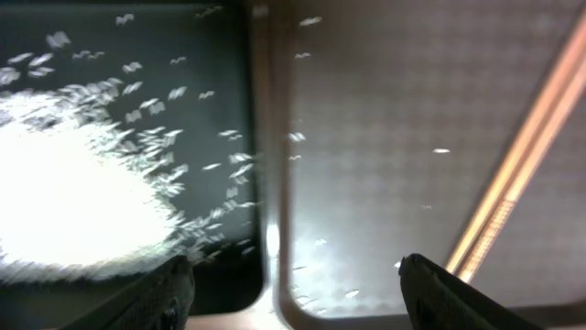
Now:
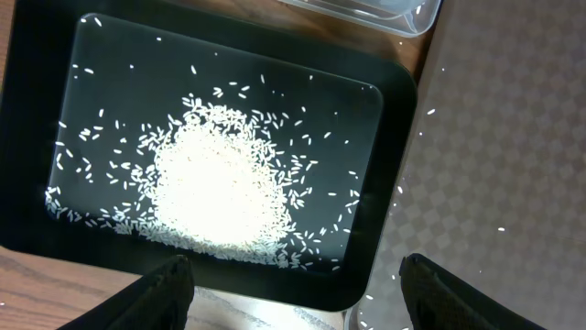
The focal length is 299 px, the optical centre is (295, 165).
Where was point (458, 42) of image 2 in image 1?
out of view
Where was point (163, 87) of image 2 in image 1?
out of view
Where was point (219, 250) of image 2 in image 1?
[95, 271]
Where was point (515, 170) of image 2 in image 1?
[443, 70]
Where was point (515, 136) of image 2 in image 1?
[433, 23]
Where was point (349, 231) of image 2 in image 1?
[251, 203]
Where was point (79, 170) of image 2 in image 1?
out of view
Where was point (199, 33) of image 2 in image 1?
out of view
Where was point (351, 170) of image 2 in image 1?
[227, 129]
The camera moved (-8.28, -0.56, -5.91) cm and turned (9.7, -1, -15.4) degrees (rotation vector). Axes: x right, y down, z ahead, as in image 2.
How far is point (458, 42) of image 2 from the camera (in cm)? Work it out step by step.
Same point in image 1: out of view, so can't triangulate
Depth ~ 24.4 cm
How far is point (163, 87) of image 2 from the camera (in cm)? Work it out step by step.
Same point in image 1: out of view, so can't triangulate
Depth ~ 23.3 cm
